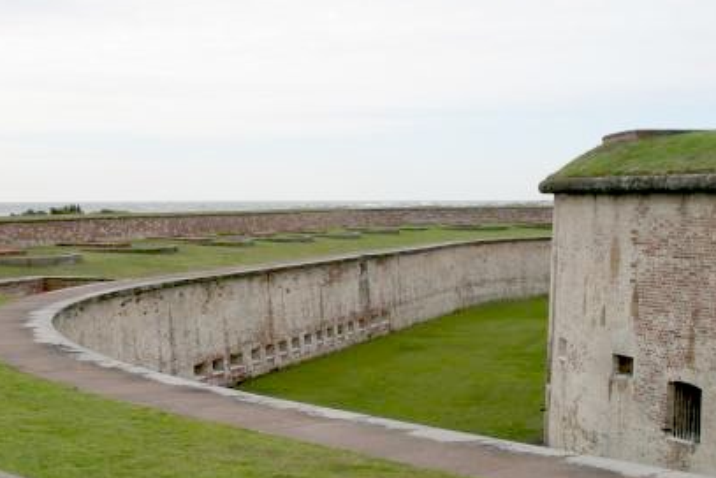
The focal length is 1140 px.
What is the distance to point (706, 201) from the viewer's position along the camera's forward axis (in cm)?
1481

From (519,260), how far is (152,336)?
21.8 m

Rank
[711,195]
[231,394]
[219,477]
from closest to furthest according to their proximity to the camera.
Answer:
[219,477]
[231,394]
[711,195]

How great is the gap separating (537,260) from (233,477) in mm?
34228

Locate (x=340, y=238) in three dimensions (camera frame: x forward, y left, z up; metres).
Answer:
(40.40, 0.63, 0.02)

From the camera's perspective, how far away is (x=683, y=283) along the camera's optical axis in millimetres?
14969

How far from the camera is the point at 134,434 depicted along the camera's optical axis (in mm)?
8170

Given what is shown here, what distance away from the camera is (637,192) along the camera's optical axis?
15793 mm

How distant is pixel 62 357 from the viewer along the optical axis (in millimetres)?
12023

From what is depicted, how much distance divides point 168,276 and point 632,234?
998cm

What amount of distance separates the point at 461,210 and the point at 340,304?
2820 cm

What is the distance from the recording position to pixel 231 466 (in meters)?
7.28

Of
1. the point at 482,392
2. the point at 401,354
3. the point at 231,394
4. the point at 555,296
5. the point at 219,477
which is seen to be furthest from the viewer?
the point at 401,354

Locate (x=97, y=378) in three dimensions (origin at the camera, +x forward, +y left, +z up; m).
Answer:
(10.81, 2.50, -1.34)

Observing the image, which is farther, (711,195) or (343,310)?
(343,310)

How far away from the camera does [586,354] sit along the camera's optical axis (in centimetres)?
1657

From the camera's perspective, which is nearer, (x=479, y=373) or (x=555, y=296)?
(x=555, y=296)

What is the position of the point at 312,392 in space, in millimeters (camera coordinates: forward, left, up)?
(21400, 860, -2897)

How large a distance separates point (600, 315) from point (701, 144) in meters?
2.84

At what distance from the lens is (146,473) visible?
697cm

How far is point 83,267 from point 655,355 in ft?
45.8

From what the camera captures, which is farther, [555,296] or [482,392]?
[482,392]

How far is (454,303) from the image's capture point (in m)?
36.3
